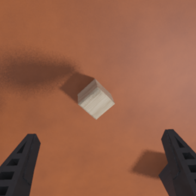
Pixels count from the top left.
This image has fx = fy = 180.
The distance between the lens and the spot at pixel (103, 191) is 26.7 cm.
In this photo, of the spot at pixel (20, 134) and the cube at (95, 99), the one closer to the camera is the cube at (95, 99).
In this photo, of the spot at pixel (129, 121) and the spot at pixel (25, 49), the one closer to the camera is the spot at pixel (25, 49).
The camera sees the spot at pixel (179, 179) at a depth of 10.2 cm.
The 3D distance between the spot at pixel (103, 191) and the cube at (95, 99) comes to 16.9 cm.
